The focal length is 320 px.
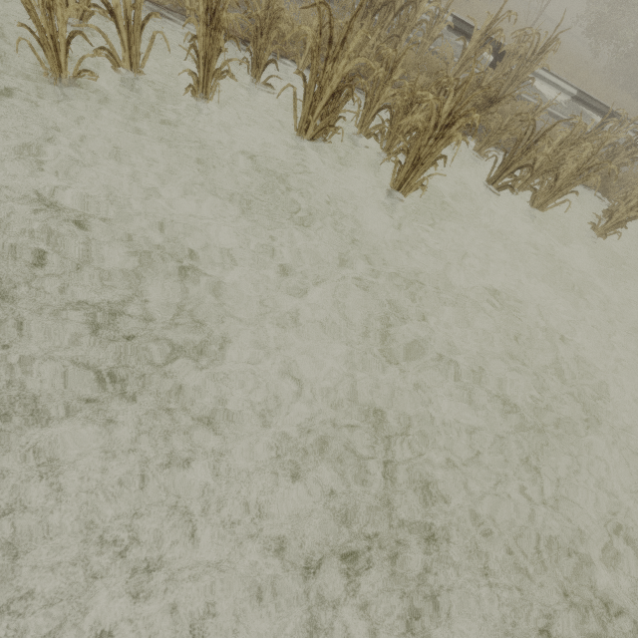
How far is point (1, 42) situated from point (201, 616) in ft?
20.8

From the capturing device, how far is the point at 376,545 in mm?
2607

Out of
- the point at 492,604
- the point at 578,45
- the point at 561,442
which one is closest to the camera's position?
the point at 492,604

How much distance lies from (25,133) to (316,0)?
3421mm

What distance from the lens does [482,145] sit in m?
6.93

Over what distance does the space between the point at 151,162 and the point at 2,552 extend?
3.76 meters

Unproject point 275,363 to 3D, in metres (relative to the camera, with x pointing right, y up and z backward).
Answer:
(-0.42, -0.43, -3.11)

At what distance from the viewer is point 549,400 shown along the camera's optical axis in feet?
14.1

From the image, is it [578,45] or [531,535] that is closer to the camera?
[531,535]

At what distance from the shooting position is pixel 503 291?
207 inches

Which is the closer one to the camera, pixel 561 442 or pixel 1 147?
pixel 1 147

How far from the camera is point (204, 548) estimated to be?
2195 mm

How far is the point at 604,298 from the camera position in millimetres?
6488

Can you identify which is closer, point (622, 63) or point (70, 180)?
point (70, 180)

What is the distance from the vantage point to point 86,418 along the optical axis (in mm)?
2316

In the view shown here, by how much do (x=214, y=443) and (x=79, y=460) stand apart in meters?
0.89

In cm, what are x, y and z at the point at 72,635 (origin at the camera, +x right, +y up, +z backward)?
(-138, -177, -179)

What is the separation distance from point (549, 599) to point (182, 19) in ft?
29.0

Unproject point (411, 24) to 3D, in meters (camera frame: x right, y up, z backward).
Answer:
(1.77, 5.64, -6.11)

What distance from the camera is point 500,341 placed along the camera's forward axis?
457 cm

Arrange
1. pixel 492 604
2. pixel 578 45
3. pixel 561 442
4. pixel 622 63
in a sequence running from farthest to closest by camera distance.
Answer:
pixel 578 45, pixel 622 63, pixel 561 442, pixel 492 604

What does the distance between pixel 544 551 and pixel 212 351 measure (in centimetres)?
377

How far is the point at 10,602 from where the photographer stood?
1.76m
